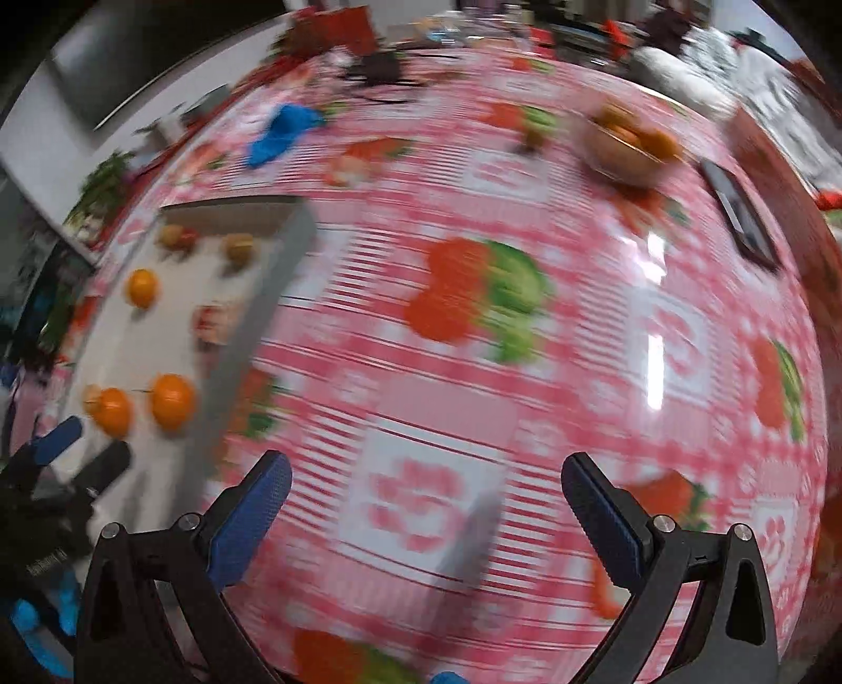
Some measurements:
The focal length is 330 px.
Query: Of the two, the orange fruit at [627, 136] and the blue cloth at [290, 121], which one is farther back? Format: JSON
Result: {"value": "blue cloth"}
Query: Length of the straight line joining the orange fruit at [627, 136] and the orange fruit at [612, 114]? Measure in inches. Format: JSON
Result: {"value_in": 1.2}
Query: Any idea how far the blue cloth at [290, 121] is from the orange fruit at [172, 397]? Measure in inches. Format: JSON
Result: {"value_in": 12.3}
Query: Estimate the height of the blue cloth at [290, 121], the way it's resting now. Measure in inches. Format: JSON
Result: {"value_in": 1.3}
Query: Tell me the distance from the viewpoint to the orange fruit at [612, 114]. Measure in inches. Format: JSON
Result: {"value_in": 7.6}
